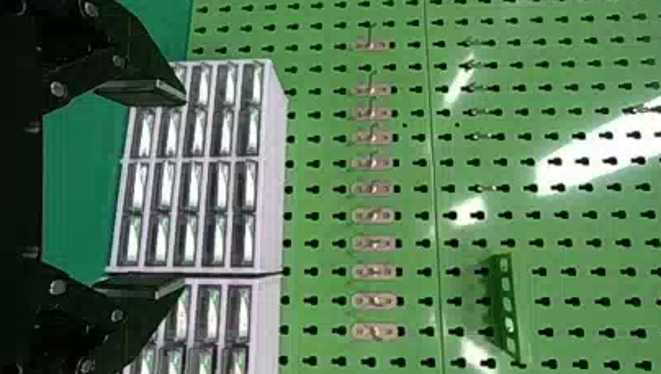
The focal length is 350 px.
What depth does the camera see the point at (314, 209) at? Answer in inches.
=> 25.7 in from the camera.
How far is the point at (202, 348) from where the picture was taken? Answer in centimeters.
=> 46.0 cm or so.
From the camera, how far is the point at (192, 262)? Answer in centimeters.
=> I'd estimate 49.7 cm.
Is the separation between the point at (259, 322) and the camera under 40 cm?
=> no
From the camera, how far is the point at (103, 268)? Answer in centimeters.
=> 50.1 cm or so.
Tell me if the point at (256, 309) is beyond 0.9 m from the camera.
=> no
